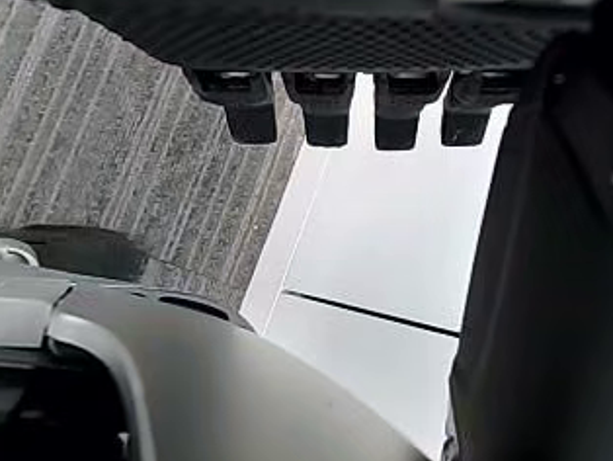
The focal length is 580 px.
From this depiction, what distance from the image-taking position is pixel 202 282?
657mm

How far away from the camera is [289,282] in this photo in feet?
1.988

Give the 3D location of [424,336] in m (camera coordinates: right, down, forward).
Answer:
(0.077, 0.069, 0.369)

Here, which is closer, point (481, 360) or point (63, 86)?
point (481, 360)

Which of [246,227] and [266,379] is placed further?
[246,227]

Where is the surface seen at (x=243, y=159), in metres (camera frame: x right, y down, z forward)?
(-0.069, -0.081, 0.667)

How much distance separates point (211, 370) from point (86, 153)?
1.899ft

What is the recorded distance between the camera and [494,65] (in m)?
0.084

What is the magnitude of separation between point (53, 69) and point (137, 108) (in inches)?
3.15

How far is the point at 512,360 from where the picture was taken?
0.247ft

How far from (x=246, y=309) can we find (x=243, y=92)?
55.1 cm

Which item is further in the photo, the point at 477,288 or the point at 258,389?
the point at 477,288

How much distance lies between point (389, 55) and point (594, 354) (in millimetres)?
50

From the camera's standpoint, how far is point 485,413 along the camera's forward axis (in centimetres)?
8.2

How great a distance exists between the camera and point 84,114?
0.601 meters

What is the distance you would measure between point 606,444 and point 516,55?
52mm

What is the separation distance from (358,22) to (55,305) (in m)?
0.059

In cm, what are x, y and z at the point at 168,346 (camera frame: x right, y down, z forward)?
(-1.6, 1.4, 7.2)

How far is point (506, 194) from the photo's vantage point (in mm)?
79

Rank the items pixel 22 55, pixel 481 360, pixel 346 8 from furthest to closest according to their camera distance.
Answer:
pixel 22 55
pixel 481 360
pixel 346 8

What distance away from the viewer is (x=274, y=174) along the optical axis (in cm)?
68.5

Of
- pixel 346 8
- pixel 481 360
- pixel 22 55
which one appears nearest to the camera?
pixel 346 8

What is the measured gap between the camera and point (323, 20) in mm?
75
